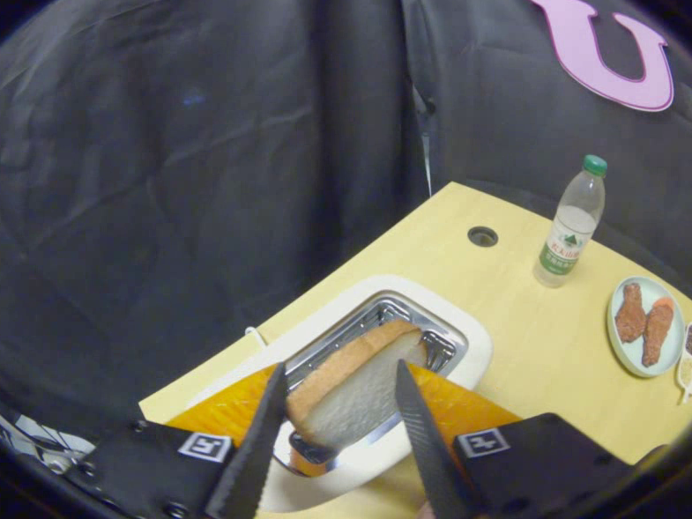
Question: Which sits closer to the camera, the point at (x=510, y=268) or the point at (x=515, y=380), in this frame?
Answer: the point at (x=515, y=380)

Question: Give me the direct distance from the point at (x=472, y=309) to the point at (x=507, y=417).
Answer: 12.1 inches

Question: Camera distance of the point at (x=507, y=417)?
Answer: 3.0 inches

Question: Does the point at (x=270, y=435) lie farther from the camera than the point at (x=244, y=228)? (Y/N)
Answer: N

